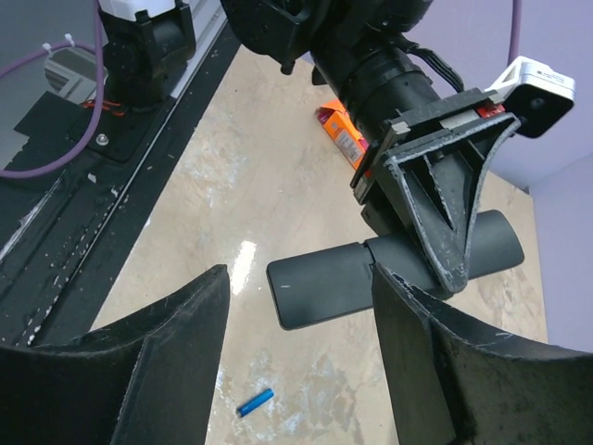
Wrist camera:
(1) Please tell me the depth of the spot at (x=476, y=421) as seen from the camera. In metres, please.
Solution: 0.063 metres.
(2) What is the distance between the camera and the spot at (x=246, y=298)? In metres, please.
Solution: 0.447 metres.
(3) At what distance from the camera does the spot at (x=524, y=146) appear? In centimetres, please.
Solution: 75.5 centimetres.
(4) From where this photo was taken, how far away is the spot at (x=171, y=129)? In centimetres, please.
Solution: 49.3 centimetres.
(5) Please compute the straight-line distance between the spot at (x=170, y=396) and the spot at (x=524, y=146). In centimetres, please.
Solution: 85.9 centimetres.
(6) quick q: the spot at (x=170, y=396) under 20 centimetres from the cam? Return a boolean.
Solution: True
